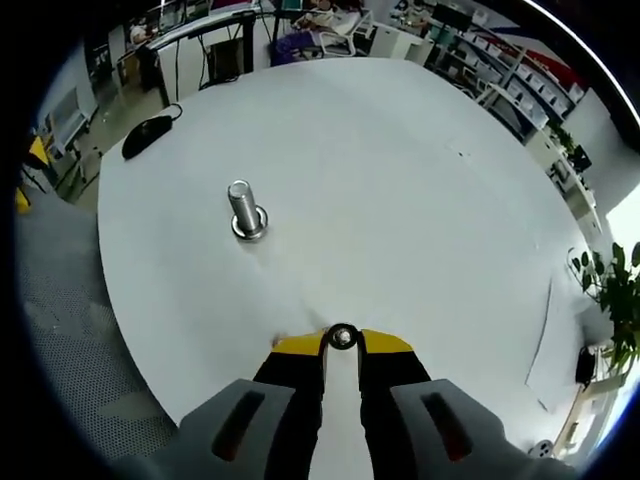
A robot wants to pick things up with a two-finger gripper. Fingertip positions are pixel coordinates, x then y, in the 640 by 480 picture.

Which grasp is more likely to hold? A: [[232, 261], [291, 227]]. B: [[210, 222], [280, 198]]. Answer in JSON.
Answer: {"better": "B", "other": "misses"}

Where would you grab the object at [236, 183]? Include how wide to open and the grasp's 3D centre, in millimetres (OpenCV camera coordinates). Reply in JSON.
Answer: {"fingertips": [[223, 220], [267, 203]], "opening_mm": 41, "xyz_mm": [-74, -24, 170]}

